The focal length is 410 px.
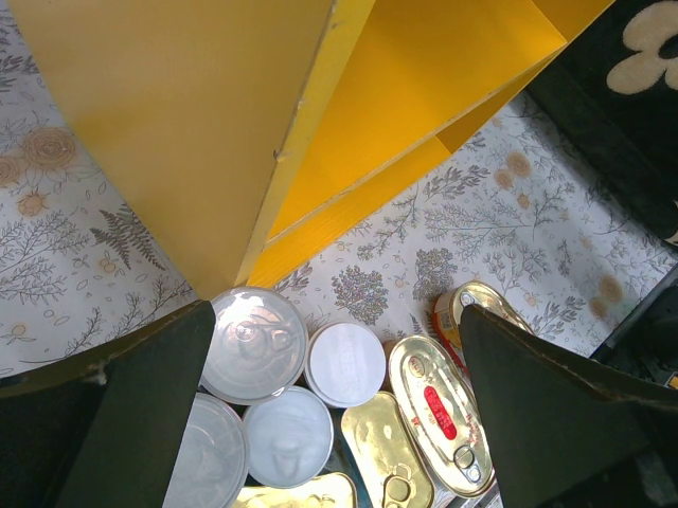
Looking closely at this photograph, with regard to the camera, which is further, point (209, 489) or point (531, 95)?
point (531, 95)

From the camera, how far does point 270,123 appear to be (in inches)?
4.13

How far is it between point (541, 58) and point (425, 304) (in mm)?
247

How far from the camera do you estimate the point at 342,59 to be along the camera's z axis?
0.086 meters

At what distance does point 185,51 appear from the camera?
0.119m

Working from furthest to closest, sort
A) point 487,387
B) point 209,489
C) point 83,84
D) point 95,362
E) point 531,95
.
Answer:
point 531,95 > point 83,84 > point 209,489 > point 487,387 > point 95,362

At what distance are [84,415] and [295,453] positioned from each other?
0.779ft

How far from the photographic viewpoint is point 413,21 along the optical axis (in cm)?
28.4

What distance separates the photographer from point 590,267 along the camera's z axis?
535 millimetres

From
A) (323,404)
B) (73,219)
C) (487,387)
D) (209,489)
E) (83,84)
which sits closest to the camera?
(487,387)

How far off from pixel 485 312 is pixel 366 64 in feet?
0.630

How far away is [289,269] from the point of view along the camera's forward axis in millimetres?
393

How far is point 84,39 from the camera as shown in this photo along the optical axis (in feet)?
0.621

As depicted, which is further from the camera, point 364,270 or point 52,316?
point 364,270

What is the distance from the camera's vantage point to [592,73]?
0.477 m

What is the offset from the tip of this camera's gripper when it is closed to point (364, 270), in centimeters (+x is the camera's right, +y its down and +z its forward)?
(2.8, -0.7, 27.9)

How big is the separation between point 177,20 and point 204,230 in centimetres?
11.7

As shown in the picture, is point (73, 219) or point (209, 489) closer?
point (209, 489)

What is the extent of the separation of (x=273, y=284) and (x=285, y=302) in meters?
0.143

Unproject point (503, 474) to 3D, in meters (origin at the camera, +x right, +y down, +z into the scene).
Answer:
(0.043, 0.057, 0.108)

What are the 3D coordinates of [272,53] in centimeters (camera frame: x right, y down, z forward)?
(-1.5, -4.5, 8.8)

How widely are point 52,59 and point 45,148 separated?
0.129 meters

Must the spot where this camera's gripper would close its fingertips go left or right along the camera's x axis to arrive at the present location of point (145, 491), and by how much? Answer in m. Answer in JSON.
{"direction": "left", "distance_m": 0.045}

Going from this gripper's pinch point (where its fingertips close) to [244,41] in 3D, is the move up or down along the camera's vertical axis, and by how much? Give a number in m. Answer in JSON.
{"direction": "up", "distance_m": 0.069}

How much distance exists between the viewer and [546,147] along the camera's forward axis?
1.909 ft

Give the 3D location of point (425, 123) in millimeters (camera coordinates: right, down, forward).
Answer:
(53, -86, 259)

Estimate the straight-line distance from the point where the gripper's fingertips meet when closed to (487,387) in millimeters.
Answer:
58
